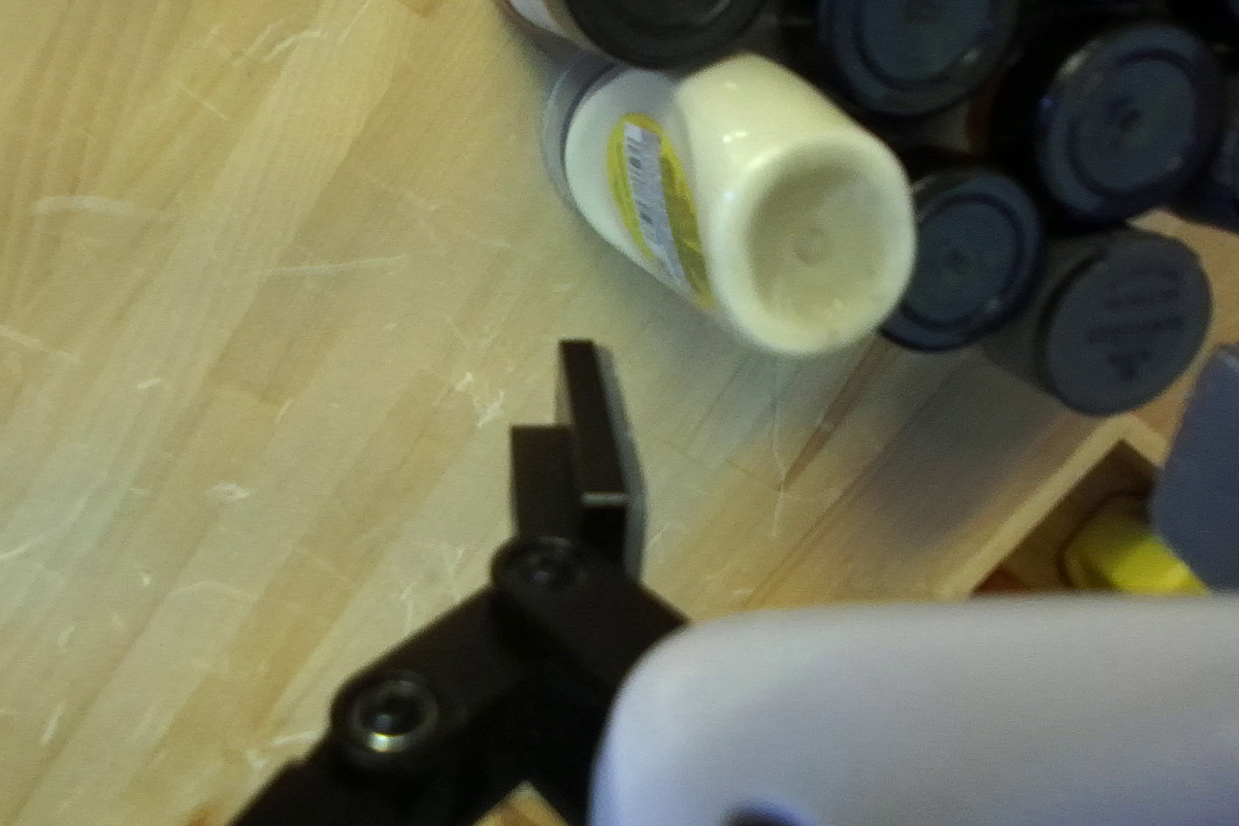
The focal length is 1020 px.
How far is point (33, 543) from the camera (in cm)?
33.4
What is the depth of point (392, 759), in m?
0.099
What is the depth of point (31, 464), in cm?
32.4
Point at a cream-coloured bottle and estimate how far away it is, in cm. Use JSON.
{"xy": [813, 236], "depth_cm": 18.7}
